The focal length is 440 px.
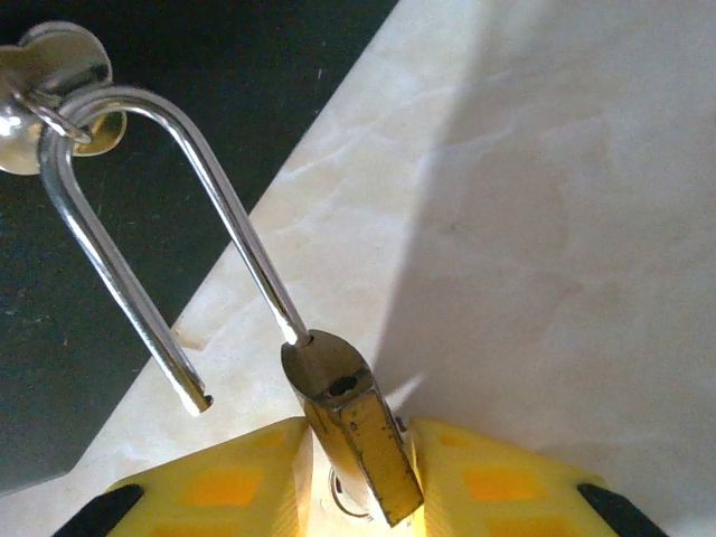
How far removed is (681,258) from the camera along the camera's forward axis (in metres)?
0.078

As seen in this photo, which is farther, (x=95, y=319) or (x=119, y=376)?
(x=119, y=376)

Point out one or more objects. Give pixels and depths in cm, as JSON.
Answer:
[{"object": "brass padlock", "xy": [356, 430], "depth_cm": 7.7}, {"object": "metal clasp", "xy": [50, 84], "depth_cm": 6.1}]

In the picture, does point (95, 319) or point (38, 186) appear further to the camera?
point (95, 319)

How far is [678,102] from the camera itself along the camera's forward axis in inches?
3.14

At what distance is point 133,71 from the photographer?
71 millimetres

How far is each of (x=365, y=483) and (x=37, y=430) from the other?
9.2cm

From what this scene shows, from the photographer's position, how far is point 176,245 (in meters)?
0.105

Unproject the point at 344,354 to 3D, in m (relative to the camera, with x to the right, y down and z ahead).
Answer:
(-0.003, 0.015, 0.081)

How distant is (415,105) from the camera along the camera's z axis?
101 mm

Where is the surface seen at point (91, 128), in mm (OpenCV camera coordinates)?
(-40, -22, 65)

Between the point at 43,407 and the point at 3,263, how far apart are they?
0.051 meters

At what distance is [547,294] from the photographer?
0.086m

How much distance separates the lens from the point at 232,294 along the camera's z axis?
11.8 cm

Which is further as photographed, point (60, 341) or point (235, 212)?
point (60, 341)

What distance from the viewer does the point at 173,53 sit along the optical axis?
7.4 centimetres

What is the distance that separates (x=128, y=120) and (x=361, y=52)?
0.058 m

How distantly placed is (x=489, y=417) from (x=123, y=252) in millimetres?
85
